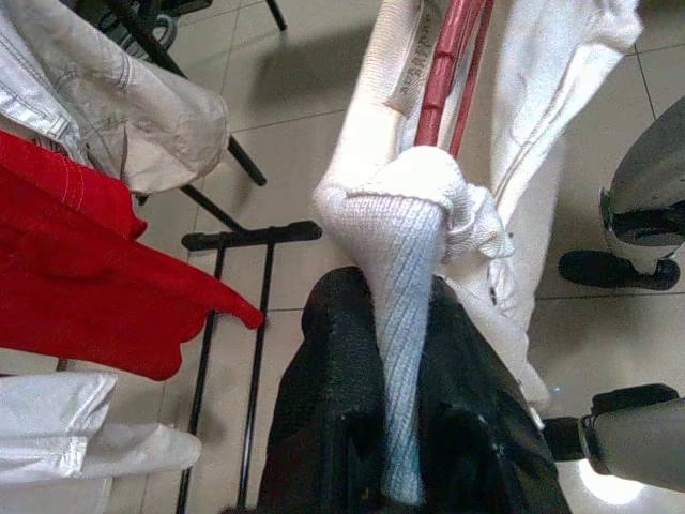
(1) What's the camera depth reading for the surface at <421, 116>? Reply in plain English.
Solution: The surface at <421, 116> sits 11.1 cm from the camera.
(2) Depth of the surface at <607, 351> from the viewer? Reply in plain English.
Solution: The image puts the surface at <607, 351> at a depth of 75.8 cm.
(3) Between the surface at <109, 151> and the surface at <226, 121>, which is at greater depth? Reply in plain English.
Solution: Given the surface at <109, 151> and the surface at <226, 121>, the farther one from the lens is the surface at <226, 121>.
(4) The surface at <270, 192> or the surface at <113, 448>, which one's closer? Reply in plain English.
Solution: Of the surface at <113, 448> and the surface at <270, 192>, the one in front from the camera's view is the surface at <113, 448>.
(5) How far back from the lens is the surface at <101, 213>? Reply in plain English.
Solution: From the lens, the surface at <101, 213> is about 46.9 cm away.
(6) How far is the surface at <113, 448> away from the surface at <607, 351>? Reply in plain English.
Solution: The distance separating the surface at <113, 448> and the surface at <607, 351> is roughly 78.5 cm.
